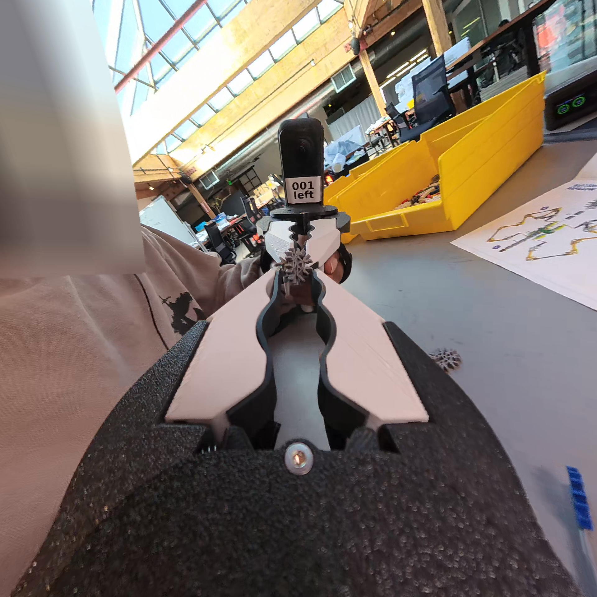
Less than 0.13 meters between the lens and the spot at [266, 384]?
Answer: yes
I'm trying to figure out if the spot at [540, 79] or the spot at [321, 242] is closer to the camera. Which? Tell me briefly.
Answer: It looks like the spot at [321, 242] is nearer.
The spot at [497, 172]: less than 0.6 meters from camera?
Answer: yes
